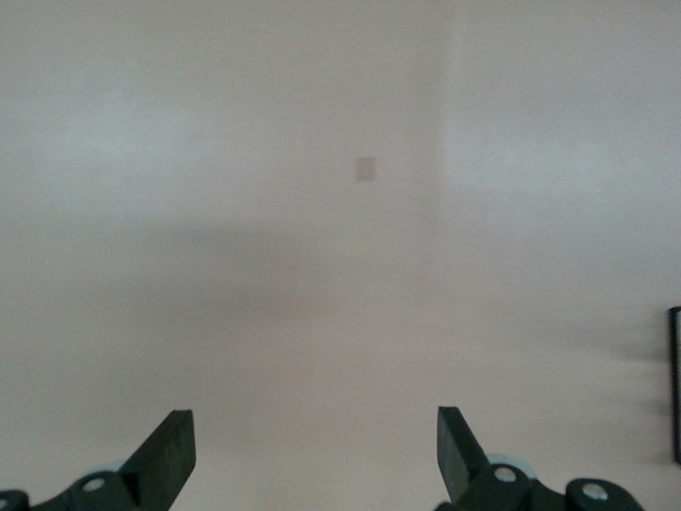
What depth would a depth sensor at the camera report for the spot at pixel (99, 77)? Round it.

0.54 m

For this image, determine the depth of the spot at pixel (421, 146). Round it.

0.52 m

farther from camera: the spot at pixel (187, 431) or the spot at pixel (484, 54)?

the spot at pixel (484, 54)

